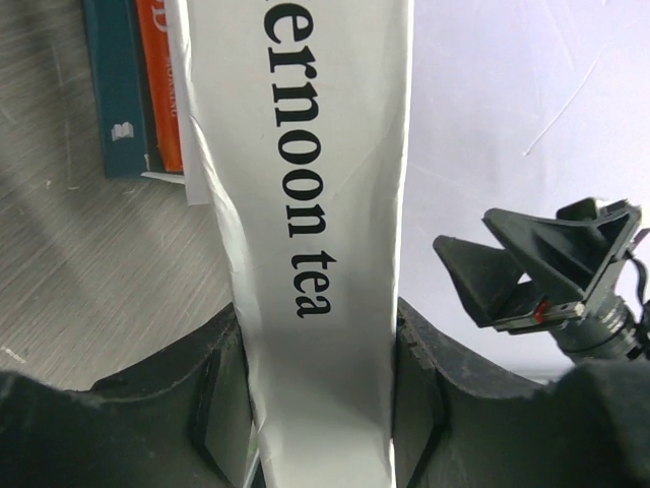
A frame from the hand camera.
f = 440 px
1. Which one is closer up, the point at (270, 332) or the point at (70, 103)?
the point at (270, 332)
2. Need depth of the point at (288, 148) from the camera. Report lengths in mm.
84 mm
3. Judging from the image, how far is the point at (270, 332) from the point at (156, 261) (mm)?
280 mm
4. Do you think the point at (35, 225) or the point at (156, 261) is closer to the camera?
the point at (35, 225)
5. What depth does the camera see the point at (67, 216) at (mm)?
285 mm
